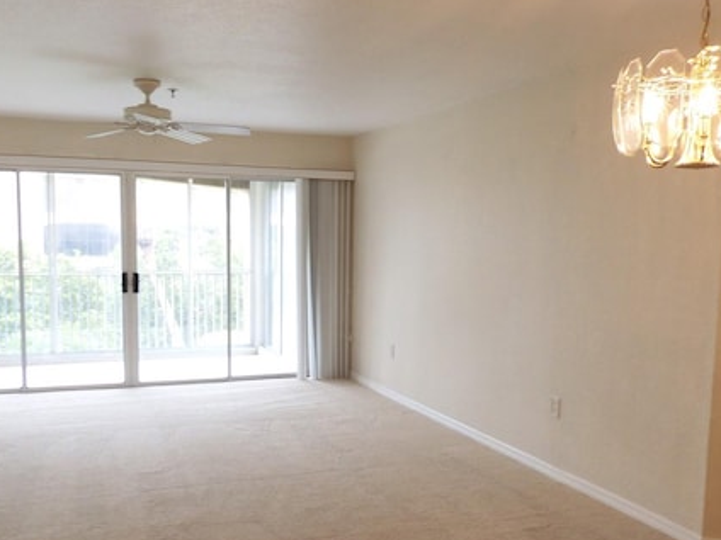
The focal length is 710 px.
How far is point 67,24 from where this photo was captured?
3.45 metres

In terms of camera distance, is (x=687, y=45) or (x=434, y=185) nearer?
(x=687, y=45)

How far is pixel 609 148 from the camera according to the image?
389cm

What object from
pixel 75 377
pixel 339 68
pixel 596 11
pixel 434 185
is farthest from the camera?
pixel 75 377

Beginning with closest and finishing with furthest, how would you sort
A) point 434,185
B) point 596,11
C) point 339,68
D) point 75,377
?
point 596,11 → point 339,68 → point 434,185 → point 75,377

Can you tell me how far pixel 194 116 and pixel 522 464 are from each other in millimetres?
3821

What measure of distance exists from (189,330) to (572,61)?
540cm

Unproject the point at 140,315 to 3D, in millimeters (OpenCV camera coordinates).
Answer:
(-2416, 500, 7768)

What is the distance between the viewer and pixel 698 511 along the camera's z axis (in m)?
3.28

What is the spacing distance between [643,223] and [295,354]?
4.88 meters

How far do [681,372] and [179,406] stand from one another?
4.07m

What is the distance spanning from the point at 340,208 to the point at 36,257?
3.45m

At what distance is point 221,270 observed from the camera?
7.98 meters

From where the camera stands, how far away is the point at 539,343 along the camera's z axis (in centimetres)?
445

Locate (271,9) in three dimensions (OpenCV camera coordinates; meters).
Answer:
(-0.39, -1.15, 3.22)

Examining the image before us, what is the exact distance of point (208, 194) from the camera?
772 cm

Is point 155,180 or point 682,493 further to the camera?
point 155,180

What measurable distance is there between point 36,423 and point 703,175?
4.83m

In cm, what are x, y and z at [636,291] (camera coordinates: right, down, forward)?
(144, 11, 370)

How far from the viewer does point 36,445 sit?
4.79m

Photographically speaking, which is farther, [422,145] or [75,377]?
[75,377]

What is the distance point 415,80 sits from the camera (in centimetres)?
460

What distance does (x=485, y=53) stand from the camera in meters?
3.92
